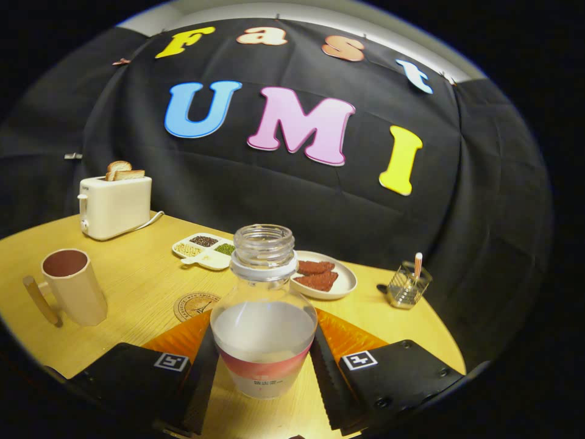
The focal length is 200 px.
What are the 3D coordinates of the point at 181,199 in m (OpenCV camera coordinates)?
(-0.399, -0.090, 0.646)

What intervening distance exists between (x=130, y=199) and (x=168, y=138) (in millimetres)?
370

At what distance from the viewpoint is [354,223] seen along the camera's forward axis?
0.687 m

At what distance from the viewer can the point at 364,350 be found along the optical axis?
7.5 centimetres

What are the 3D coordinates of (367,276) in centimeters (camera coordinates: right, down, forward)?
(22.2, 18.5, 53.3)

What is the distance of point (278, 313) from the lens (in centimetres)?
8.8

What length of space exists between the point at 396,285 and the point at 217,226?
59.7cm

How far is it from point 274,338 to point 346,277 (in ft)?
1.349

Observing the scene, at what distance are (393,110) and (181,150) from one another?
839 millimetres

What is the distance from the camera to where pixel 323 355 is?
75 mm

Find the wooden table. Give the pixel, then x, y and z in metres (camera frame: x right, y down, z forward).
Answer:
[140,286], at (-0.244, 0.125, 0.237)

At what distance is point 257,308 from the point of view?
0.088 metres

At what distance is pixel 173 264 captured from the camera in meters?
0.347

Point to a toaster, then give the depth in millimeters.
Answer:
[114, 206], 329 millimeters

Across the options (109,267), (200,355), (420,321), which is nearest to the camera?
(200,355)

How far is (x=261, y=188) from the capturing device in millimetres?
650

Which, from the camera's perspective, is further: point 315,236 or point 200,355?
point 315,236

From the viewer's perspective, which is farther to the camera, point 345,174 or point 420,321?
point 345,174

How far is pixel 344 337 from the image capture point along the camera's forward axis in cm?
9.2

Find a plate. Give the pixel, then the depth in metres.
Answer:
[346, 282], 0.433 metres

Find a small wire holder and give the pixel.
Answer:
(408,285)
